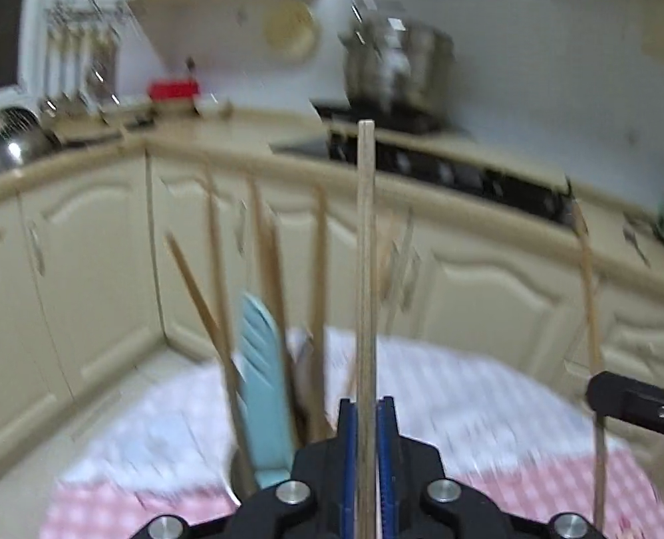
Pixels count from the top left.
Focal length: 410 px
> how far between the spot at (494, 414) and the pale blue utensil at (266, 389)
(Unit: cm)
27.8cm
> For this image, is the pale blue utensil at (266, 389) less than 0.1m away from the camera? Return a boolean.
false
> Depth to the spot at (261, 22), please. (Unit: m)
1.398m
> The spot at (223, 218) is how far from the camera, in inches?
41.9in
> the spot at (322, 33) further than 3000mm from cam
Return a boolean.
false
